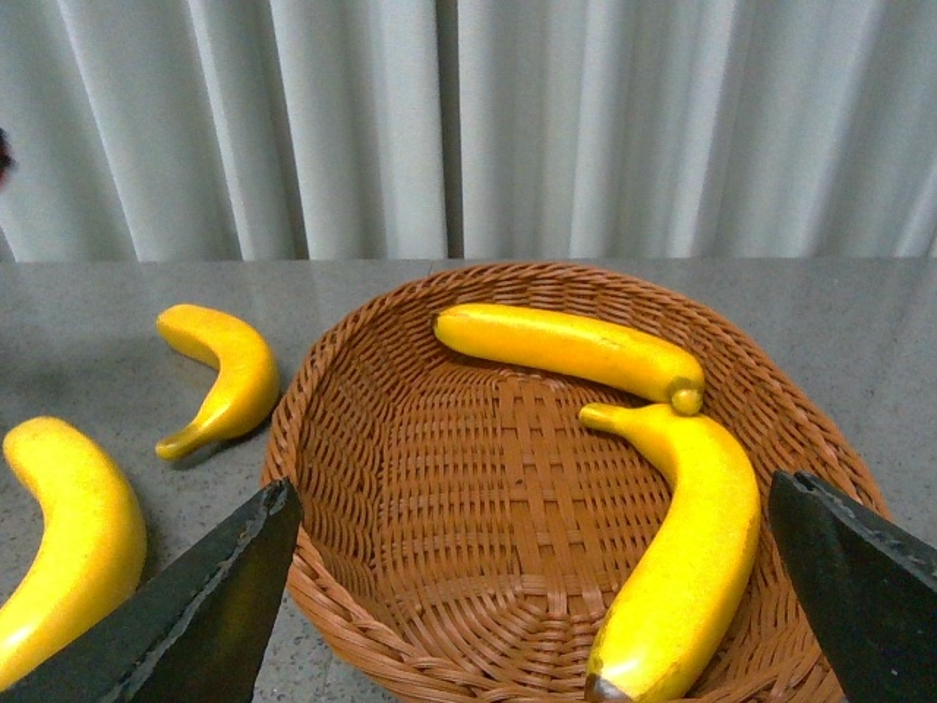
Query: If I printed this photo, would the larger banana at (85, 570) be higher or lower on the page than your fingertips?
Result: lower
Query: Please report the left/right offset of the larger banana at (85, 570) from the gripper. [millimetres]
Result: 161 millimetres left
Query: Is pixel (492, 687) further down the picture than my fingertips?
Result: yes
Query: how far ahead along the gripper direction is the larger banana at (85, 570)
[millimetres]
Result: 80 millimetres
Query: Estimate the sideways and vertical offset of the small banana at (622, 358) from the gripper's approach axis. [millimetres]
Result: 84 millimetres right and 107 millimetres down
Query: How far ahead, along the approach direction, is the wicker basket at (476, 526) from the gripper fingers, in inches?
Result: 5.2 inches
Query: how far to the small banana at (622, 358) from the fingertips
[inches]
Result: 10.5 inches
